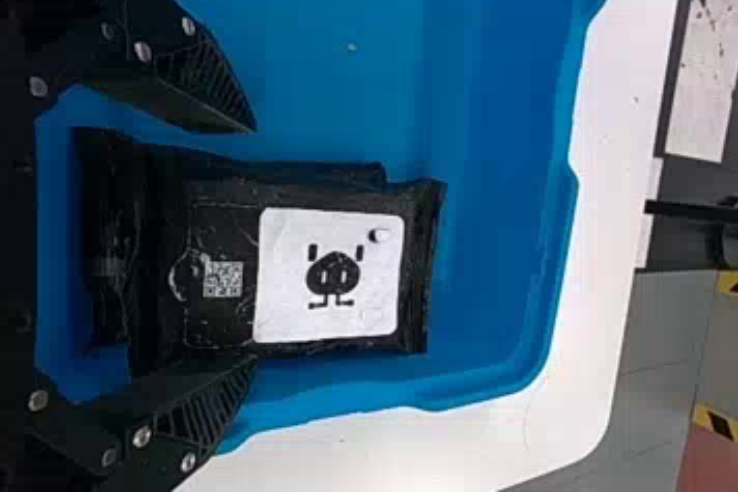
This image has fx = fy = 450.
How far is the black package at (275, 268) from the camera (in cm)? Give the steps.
Real span: about 15.3 cm
Opposite edges: (85, 247), (427, 286)
Span in pixels = sqrt((427 - 85)^2 + (286 - 247)^2) = 344 px
Depth = focal length * real span / span in pixels = 450 * 15.3 / 344 = 20.0 cm
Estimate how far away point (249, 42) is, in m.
0.213
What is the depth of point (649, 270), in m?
1.753
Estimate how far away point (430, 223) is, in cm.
22.5
